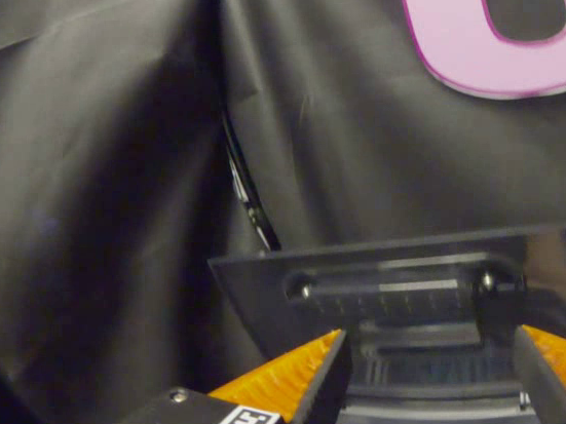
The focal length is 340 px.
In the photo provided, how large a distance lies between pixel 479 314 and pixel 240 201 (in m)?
0.372

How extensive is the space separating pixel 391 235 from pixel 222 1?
1.552 ft

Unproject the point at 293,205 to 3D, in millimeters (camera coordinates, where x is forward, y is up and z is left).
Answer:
(467, 10, -14)

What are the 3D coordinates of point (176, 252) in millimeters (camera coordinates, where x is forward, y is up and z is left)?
(427, -58, 145)

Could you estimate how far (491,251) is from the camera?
0.616ft

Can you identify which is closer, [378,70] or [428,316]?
[428,316]

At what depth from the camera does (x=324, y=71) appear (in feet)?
1.388

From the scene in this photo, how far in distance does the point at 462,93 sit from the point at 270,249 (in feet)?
1.209

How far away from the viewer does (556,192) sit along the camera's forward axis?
32.2 centimetres

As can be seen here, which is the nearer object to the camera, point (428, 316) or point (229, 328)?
point (428, 316)

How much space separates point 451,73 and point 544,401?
0.399m

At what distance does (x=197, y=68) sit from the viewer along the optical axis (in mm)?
411

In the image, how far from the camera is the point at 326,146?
18.10 inches

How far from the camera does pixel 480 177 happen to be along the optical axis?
0.374 m

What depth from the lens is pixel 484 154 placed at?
1.175ft

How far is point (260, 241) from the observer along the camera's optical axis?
510 mm

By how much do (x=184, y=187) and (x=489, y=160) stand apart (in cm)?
39.7

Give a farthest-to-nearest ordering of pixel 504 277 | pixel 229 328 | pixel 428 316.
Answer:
pixel 229 328
pixel 428 316
pixel 504 277

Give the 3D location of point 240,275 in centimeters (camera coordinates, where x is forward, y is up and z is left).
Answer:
(30.6, -6.5, 4.2)

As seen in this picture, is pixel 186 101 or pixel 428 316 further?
pixel 186 101

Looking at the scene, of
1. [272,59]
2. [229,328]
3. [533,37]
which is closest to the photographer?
[533,37]

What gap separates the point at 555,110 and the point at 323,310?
36.4cm

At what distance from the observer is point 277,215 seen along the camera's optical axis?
1.591 ft
